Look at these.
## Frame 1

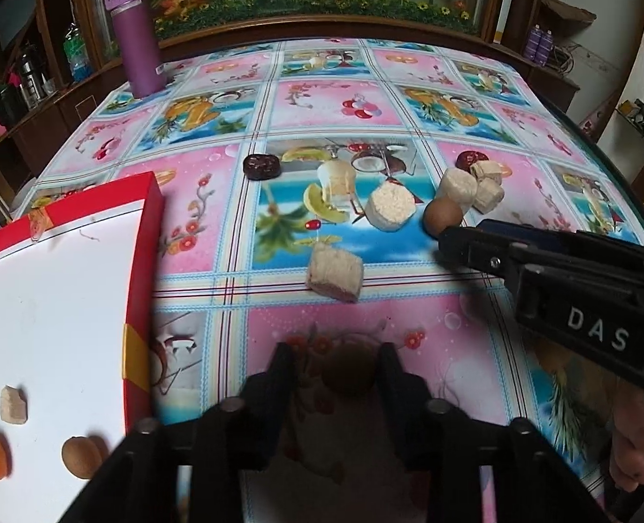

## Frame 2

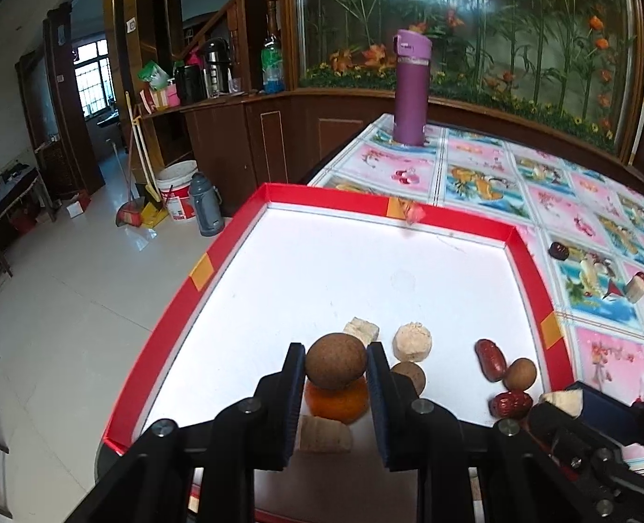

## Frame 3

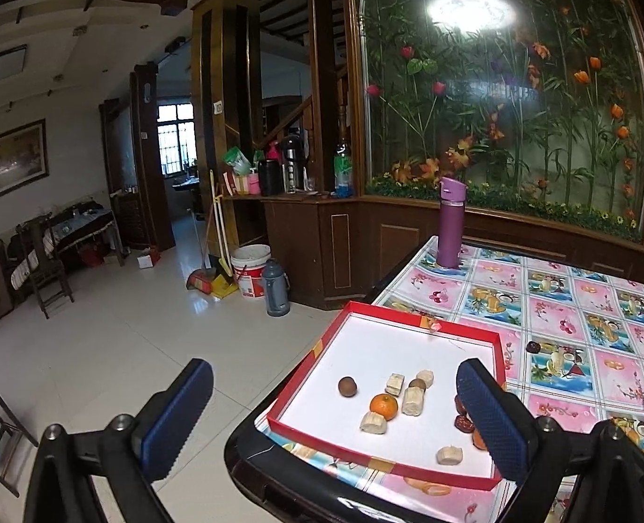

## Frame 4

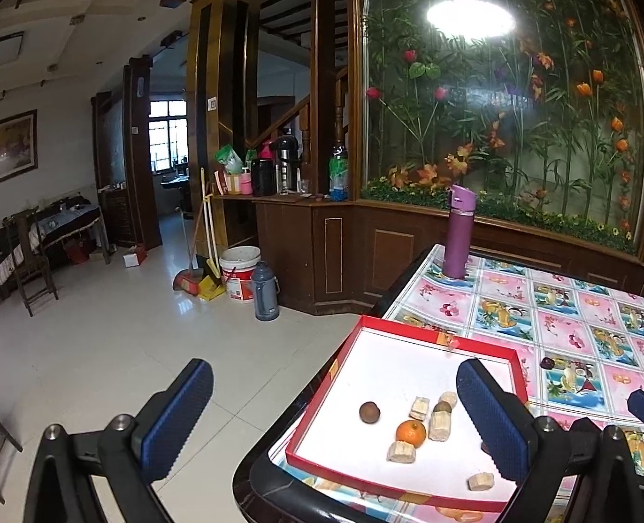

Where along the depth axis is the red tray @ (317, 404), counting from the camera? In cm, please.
30.1 centimeters

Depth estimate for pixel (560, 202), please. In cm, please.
111.3 centimeters

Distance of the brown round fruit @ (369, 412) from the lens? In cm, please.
28.2 centimeters

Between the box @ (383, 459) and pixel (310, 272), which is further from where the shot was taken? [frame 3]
pixel (310, 272)

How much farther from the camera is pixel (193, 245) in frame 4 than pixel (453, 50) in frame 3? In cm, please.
114.7 centimeters

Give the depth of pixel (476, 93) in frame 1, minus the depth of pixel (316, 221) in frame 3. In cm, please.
-132.1 centimeters

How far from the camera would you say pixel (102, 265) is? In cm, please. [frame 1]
14.9 centimeters

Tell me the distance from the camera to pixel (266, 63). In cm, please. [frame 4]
401.9 centimeters

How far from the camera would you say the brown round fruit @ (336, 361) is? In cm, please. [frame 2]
10.4 centimeters

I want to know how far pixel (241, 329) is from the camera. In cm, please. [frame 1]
13.3 centimeters

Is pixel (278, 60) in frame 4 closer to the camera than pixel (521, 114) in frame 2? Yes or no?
no

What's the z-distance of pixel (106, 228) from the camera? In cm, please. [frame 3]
273.6 centimeters

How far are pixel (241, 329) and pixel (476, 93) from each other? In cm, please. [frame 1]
44.0 centimeters

